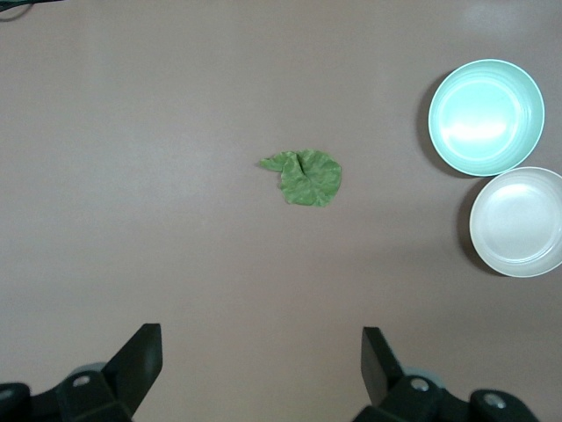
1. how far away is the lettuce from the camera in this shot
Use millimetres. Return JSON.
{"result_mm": 625}
